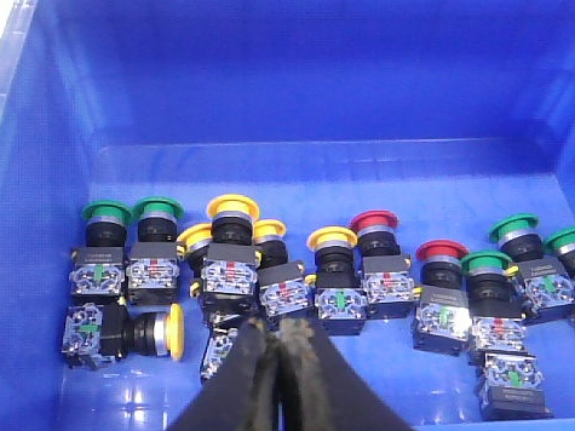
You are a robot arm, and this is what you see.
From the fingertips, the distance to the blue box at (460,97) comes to 43 cm.
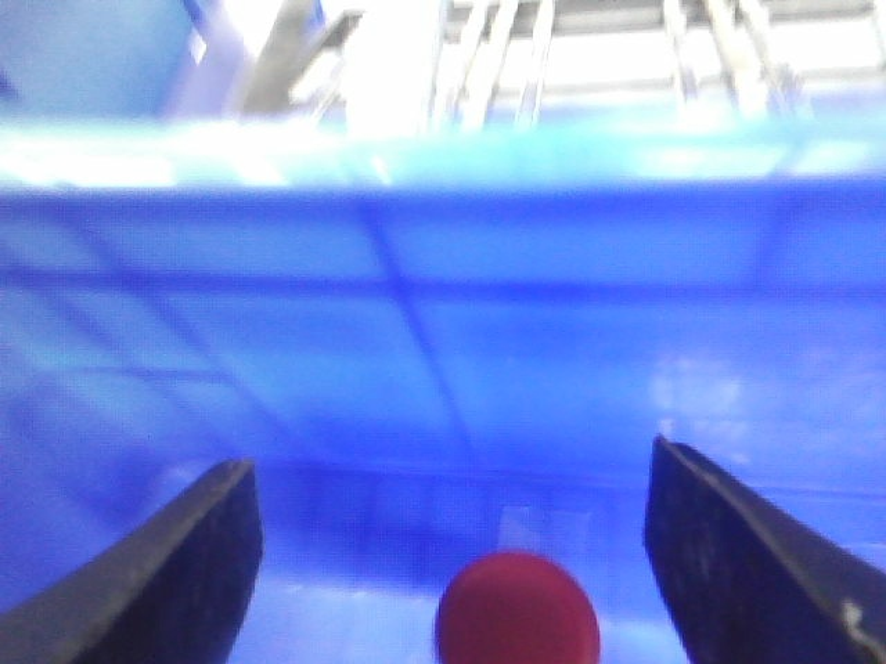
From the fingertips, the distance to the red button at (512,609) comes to 6 cm.
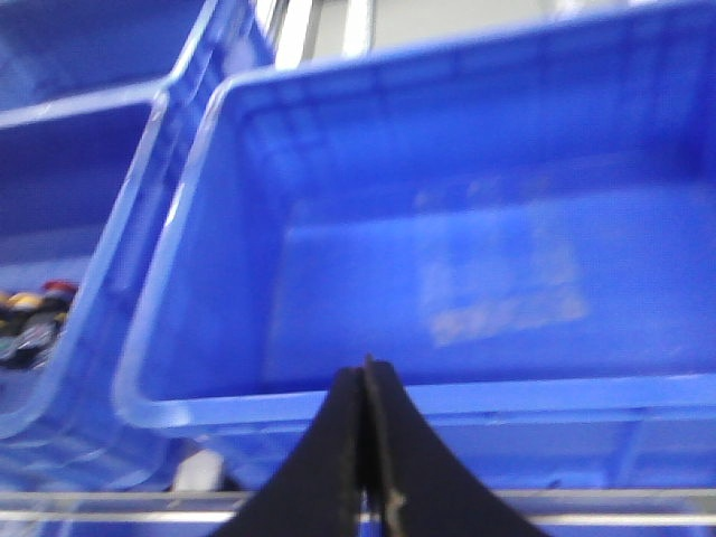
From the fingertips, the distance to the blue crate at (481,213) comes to 43 cm.
